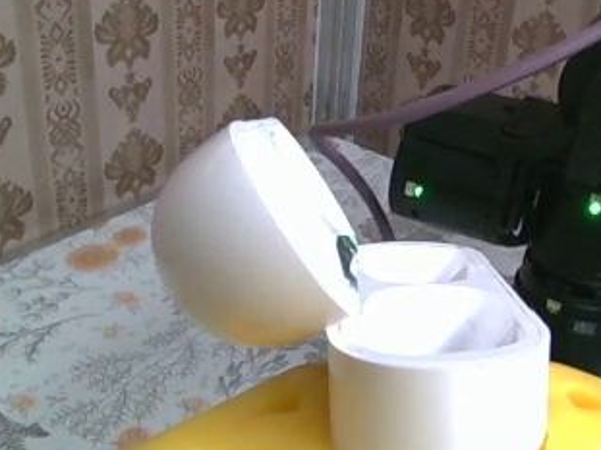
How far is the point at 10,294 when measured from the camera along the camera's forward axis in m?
0.625

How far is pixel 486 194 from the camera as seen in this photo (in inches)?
13.77

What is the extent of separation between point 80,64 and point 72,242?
155mm

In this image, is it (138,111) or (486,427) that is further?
(138,111)

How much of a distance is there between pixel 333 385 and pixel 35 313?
57.4 cm

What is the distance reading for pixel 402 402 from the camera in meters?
0.065

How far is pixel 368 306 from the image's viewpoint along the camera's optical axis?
0.078m

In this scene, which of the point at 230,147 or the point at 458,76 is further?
the point at 458,76

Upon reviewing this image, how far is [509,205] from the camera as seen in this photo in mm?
348

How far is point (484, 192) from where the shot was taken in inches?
13.77

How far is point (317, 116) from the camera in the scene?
963mm

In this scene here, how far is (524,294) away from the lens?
36.8 centimetres

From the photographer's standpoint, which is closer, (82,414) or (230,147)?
(230,147)

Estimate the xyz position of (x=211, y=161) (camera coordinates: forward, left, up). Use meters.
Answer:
(0.069, 0.008, 0.006)

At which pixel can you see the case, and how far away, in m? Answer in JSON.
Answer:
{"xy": [429, 420], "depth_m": 0.064}

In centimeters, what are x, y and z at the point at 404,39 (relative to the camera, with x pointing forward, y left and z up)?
(86.2, -12.2, 21.7)

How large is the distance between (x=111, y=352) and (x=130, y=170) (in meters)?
0.253
